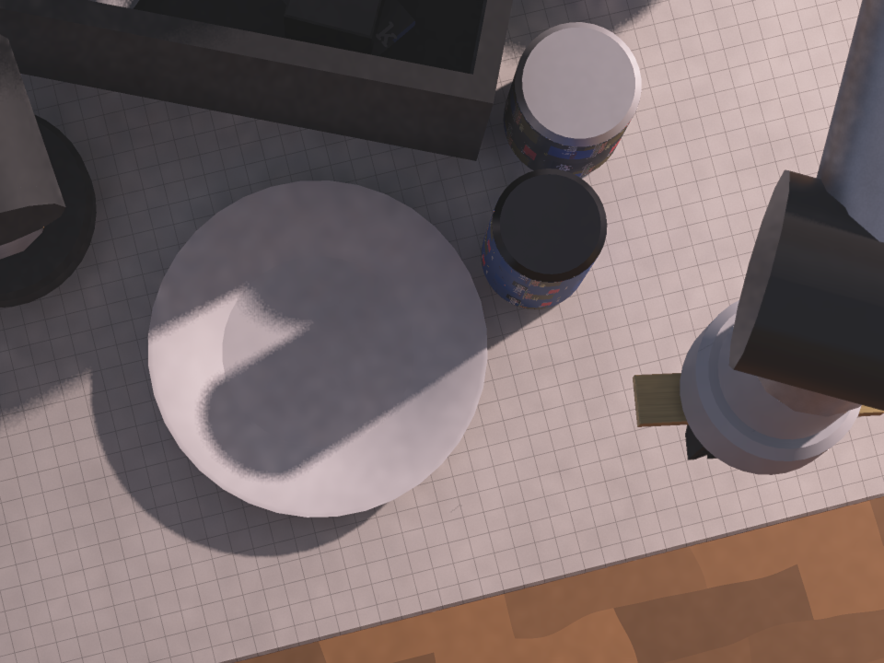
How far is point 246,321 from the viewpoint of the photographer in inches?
65.98

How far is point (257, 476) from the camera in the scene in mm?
1653

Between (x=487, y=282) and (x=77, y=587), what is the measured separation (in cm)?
31.0

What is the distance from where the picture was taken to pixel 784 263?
1.032 meters

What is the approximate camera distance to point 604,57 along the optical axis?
1598 mm

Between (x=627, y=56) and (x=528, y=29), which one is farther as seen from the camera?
(x=528, y=29)

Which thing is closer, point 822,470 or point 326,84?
point 326,84

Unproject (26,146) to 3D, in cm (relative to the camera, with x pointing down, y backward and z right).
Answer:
(-9.8, -146.2, -22.1)

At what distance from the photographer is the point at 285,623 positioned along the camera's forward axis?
165.8 centimetres

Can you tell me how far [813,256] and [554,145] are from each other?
1.901 ft

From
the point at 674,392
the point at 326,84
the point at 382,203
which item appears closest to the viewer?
the point at 674,392

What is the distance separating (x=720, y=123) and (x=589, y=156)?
0.120 meters

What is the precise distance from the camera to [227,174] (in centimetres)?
169.1

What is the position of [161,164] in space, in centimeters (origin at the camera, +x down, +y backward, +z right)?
(-10.3, -169.0, -17.2)

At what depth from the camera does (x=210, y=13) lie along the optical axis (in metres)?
1.700

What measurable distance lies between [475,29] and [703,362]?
562 millimetres

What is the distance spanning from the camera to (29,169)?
1.457 metres

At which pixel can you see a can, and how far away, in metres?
(542, 238), 1.571 metres
